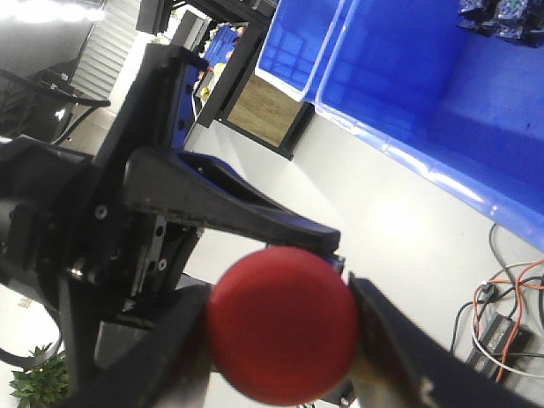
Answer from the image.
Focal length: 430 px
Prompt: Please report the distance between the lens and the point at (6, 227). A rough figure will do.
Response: 17 centimeters

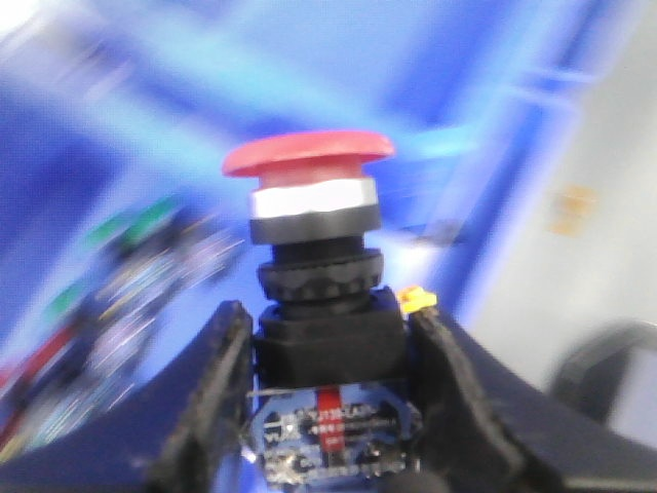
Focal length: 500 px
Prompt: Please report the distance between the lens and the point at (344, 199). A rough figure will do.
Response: 10 centimeters

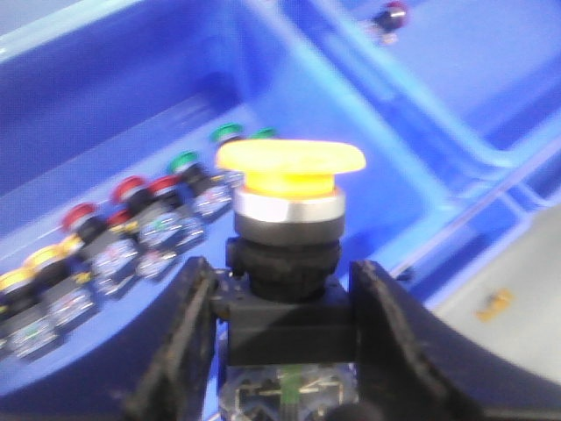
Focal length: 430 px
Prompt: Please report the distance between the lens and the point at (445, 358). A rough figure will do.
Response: 7 centimeters

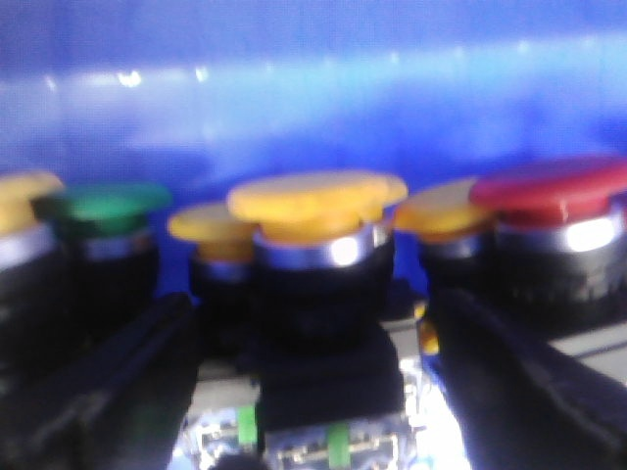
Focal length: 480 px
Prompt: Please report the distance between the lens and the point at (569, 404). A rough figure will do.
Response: 7 centimeters

